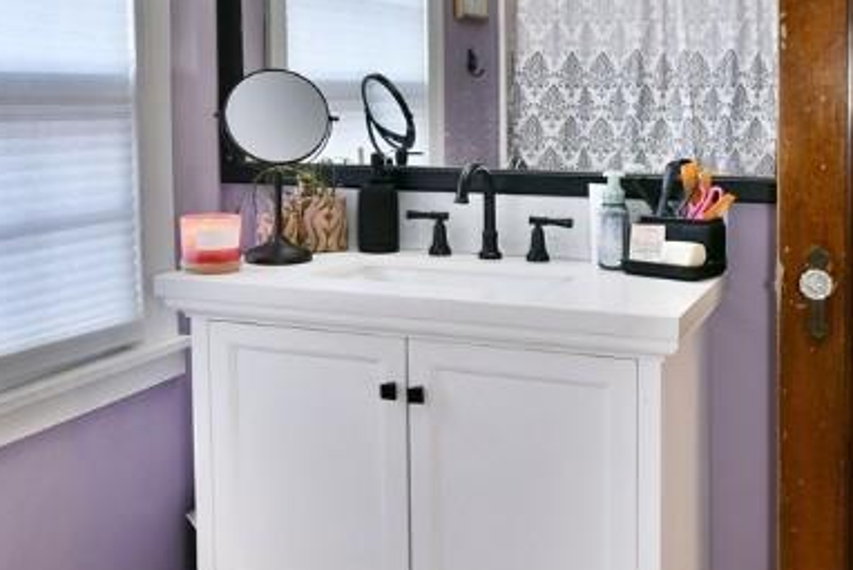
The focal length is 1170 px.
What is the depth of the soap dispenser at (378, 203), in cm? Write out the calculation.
Opposite edges: (378, 154), (378, 254)
True size ≈ 21.7 cm
Size in the image = 254 - 154 = 100 px
Distance = focal length × true size / size in the image = 1170 × 21.7 / 100 = 253.9 cm
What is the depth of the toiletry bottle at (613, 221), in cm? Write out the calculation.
Opposite edges: (613, 172), (613, 270)
True size ≈ 19.0 cm
Size in the image = 270 - 172 = 98 px
Distance = focal length × true size / size in the image = 1170 × 19.0 / 98 = 226.8 cm
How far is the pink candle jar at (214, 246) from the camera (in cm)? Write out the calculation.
Opposite edges: (179, 243), (241, 243)
True size ≈ 11.9 cm
Size in the image = 241 - 179 = 62 px
Distance = focal length × true size / size in the image = 1170 × 11.9 / 62 = 224.6 cm
